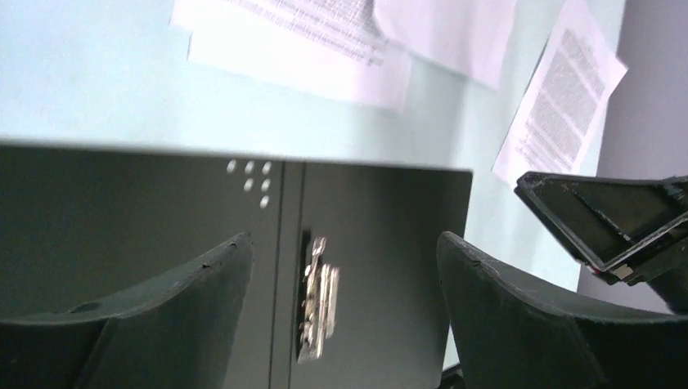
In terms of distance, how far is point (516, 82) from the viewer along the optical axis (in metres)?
0.460

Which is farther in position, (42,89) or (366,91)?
(366,91)

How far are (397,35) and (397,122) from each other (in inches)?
3.38

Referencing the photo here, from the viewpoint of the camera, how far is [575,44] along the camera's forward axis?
1.692 ft

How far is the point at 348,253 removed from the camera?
1.203 feet

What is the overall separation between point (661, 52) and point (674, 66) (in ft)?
0.105

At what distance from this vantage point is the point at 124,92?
24.2 centimetres

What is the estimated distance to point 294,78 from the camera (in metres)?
0.302

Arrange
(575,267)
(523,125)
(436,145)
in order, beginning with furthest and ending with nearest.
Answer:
(575,267), (523,125), (436,145)

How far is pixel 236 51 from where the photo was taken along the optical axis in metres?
0.274

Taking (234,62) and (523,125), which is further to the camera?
(523,125)

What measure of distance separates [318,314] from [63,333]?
32.1cm

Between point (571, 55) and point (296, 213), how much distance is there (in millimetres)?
481

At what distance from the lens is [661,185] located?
0.709 ft

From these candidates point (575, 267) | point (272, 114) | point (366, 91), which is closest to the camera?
point (272, 114)

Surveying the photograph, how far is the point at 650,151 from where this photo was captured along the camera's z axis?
0.607m

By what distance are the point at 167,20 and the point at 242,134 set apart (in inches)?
3.70

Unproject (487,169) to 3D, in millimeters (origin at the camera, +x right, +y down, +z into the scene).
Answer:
(190, -33, 461)

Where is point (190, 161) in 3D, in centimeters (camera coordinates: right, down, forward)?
(-11.9, -2.6, 27.1)

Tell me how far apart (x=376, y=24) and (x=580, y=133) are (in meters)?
0.431

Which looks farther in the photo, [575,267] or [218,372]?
[575,267]

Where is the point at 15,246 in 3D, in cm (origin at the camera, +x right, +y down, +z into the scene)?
(-21.1, 3.3, 22.6)

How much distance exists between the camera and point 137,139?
0.251 meters
